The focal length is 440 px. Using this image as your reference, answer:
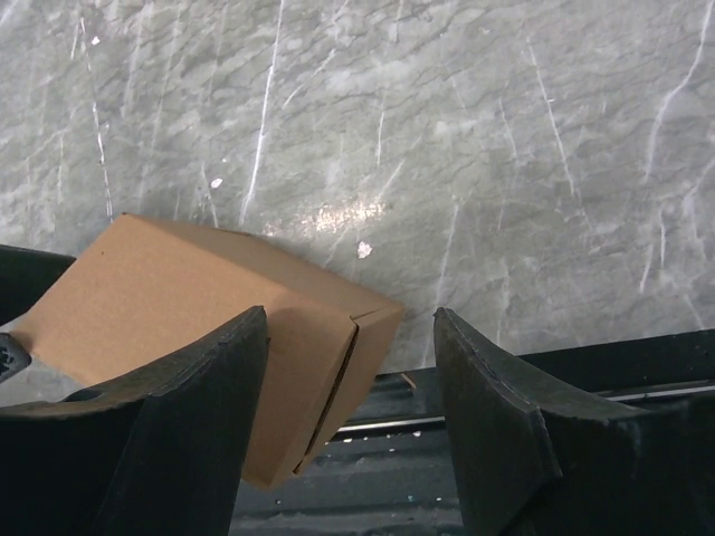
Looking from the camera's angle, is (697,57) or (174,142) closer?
(697,57)

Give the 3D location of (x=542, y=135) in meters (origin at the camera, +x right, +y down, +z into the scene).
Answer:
(0.093, -0.069, 0.231)

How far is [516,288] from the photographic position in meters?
0.234

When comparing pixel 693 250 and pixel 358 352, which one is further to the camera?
pixel 693 250

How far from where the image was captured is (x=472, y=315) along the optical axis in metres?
0.240

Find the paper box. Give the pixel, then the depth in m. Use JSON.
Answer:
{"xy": [168, 307], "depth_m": 0.156}

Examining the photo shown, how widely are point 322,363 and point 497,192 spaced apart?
144mm

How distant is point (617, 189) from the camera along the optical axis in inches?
8.75

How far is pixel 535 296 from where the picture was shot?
9.12 inches

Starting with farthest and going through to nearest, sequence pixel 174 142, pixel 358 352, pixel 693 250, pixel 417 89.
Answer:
pixel 174 142 > pixel 417 89 > pixel 693 250 > pixel 358 352

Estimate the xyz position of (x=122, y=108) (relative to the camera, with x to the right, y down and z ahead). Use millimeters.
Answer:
(-167, -107, 298)

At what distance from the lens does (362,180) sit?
0.255m

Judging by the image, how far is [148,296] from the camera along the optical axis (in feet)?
0.517

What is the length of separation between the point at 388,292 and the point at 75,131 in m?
0.251

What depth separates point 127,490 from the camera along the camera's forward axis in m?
0.065

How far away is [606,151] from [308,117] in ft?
0.543

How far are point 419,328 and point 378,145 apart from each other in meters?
0.107

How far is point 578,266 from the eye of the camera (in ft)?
0.743

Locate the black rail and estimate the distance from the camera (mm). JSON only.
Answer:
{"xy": [391, 471], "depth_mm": 250}
